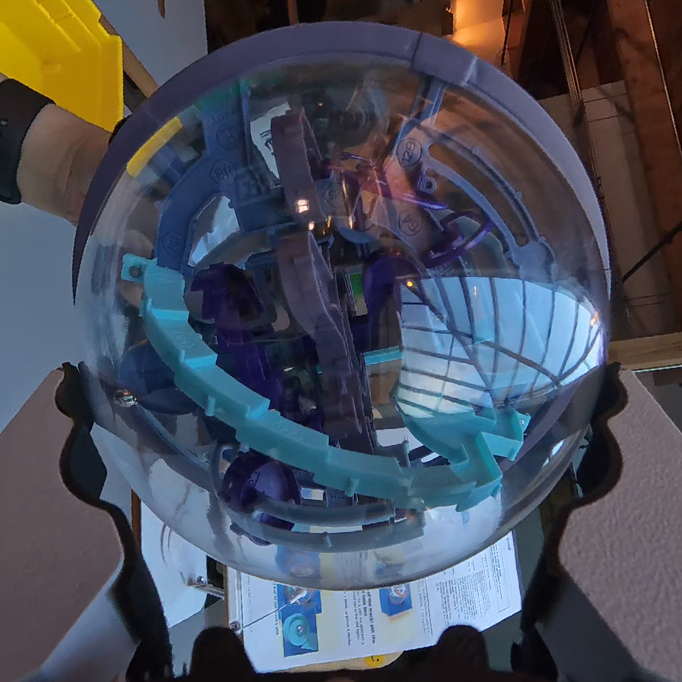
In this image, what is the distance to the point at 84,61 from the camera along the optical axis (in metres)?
0.612

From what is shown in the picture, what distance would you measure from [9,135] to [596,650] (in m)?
0.322

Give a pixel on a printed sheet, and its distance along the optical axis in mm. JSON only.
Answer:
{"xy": [393, 621], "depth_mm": 586}

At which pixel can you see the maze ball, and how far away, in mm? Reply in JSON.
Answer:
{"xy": [341, 302], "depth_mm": 109}

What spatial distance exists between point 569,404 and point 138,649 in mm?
101

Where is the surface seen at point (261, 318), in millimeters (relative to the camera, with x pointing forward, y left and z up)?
(112, 18, 4)

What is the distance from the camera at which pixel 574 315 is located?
109mm

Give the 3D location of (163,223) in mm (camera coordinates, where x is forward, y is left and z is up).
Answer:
(114, 41, 26)

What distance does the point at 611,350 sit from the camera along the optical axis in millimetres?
2719

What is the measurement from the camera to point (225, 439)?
110 mm

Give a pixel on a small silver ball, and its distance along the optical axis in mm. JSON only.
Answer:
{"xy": [124, 402], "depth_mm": 114}

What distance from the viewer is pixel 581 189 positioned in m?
0.111

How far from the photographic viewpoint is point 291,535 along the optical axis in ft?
0.370

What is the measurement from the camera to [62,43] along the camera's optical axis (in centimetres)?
60.0

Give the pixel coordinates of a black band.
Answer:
[0, 142]

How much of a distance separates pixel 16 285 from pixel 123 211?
50.0 cm

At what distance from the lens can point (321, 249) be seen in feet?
0.362
